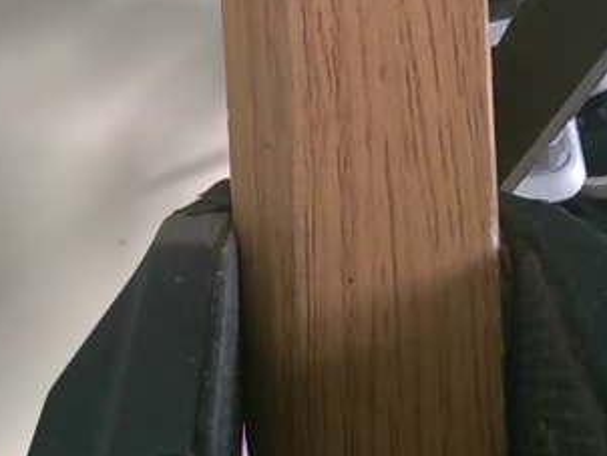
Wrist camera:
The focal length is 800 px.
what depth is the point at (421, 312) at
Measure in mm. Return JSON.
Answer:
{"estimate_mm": 79}
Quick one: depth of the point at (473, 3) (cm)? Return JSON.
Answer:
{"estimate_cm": 8.0}
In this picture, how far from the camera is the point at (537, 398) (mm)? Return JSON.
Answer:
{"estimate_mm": 75}
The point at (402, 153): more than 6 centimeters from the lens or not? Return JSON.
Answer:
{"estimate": true}
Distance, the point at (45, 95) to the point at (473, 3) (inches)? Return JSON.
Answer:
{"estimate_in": 8.4}
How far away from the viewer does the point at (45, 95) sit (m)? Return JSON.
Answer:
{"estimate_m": 0.265}
